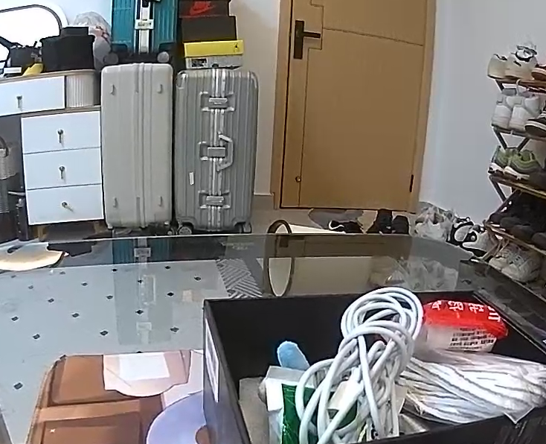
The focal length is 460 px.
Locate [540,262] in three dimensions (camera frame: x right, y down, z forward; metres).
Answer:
(1.155, 0.120, 1.733)

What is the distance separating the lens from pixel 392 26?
2.425 m

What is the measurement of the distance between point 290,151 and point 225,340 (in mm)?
2315

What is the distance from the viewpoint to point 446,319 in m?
0.216

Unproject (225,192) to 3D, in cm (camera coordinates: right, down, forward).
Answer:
(-19.8, -12.7, 193.8)

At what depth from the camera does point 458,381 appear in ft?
0.612

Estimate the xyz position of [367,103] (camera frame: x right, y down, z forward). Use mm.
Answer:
(538, -692, 2528)

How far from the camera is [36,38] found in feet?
6.147

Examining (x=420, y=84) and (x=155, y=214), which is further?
(x=420, y=84)

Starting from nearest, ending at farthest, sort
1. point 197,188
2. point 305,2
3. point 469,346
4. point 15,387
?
point 469,346
point 15,387
point 197,188
point 305,2

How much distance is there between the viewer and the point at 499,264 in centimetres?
179.3

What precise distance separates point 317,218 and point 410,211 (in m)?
0.698

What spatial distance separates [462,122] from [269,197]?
1.164m

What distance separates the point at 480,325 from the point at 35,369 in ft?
0.949

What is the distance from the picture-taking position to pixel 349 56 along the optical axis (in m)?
2.424

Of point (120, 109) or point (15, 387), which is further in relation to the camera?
point (120, 109)

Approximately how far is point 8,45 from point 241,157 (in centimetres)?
120.3

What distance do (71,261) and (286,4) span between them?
7.077ft

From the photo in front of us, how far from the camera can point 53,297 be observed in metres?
0.400

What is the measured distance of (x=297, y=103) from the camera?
2.432 m

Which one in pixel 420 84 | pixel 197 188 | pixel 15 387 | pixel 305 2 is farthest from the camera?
pixel 420 84

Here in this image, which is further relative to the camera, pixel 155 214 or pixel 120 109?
pixel 155 214

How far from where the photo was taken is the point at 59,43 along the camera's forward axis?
1662 millimetres
